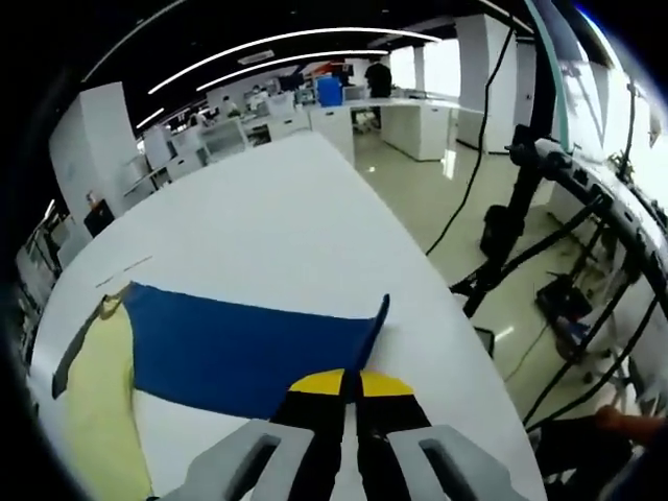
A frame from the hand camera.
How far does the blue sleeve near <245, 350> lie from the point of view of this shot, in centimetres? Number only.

17.8

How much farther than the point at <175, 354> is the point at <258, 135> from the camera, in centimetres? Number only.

168.7

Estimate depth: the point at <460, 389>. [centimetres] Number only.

13.5

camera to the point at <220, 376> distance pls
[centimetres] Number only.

15.9

